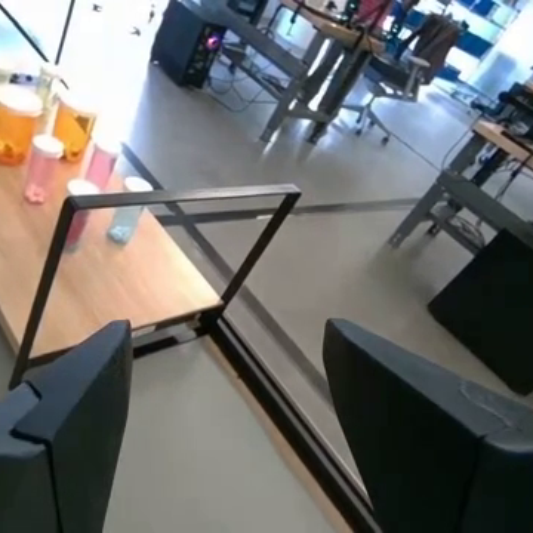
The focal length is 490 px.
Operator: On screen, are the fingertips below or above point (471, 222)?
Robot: Below
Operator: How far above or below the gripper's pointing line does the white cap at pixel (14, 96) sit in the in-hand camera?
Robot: Up 0.044 meters
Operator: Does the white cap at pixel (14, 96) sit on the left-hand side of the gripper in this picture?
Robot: Yes
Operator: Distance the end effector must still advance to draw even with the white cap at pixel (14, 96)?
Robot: 0.381 meters
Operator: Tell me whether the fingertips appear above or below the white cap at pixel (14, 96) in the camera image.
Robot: Below
